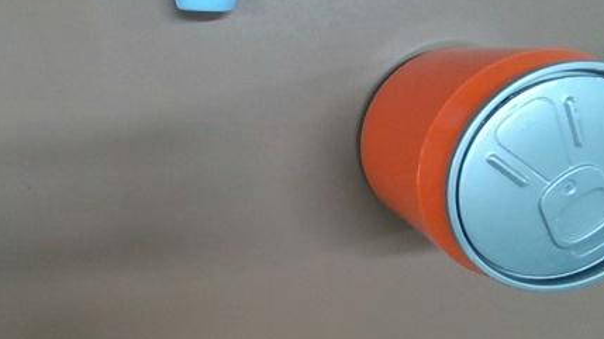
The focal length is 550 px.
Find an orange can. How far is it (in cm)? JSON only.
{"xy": [521, 156], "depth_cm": 37.3}
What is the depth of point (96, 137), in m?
0.566
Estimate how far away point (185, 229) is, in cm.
59.9
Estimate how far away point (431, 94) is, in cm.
43.0
